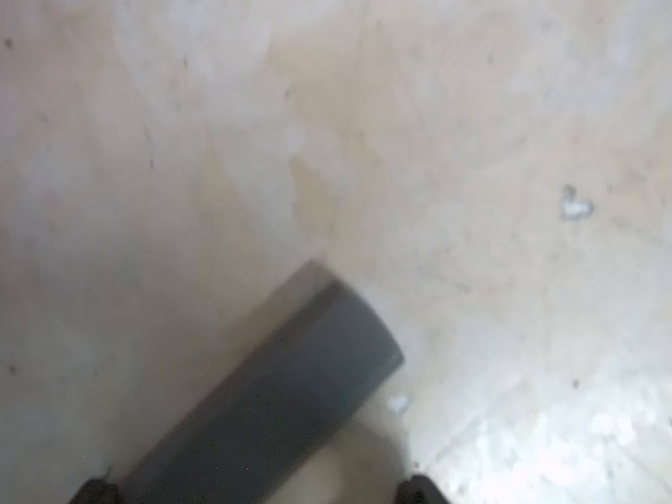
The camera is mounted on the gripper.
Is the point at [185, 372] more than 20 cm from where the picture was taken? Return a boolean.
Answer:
false
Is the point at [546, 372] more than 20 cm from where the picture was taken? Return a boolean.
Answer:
false
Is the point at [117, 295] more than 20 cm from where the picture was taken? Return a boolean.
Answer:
false
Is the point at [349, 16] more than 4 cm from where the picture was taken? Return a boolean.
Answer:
true
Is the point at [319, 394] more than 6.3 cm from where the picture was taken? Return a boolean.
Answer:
true
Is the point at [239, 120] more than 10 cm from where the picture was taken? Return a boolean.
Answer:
false
